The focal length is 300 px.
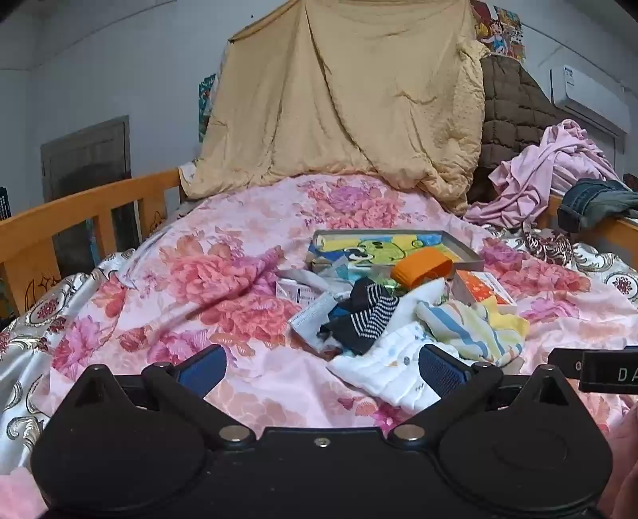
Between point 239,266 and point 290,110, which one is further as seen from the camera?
point 290,110

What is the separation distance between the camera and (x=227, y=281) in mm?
439

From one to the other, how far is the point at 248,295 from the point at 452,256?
1.588 ft

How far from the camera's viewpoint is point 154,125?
1324mm

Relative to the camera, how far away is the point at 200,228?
1.801ft

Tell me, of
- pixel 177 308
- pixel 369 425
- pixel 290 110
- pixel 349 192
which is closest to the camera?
pixel 369 425

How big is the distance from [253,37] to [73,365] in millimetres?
1577

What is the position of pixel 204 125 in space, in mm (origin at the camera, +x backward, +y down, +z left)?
(-1308, -767, 607)

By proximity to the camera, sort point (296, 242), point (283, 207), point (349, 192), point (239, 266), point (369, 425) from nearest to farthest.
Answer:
point (369, 425) < point (239, 266) < point (296, 242) < point (283, 207) < point (349, 192)

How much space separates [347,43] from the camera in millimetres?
1095

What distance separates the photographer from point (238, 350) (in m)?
0.334

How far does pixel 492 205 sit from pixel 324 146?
629 mm

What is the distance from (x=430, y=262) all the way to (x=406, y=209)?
577mm

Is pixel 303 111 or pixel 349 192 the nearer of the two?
pixel 349 192

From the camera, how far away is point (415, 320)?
1.135ft

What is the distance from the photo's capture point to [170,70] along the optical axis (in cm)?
119.7

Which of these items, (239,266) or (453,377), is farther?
(239,266)

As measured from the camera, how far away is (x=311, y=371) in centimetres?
28.5

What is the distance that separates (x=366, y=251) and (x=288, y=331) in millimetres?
398

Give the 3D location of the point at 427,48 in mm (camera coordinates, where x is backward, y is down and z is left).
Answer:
(-1055, -1084, -499)

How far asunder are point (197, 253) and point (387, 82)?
45.64 inches

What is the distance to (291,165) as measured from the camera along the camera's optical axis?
1009 millimetres

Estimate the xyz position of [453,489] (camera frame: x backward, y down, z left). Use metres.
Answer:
(-0.041, 0.039, -0.024)
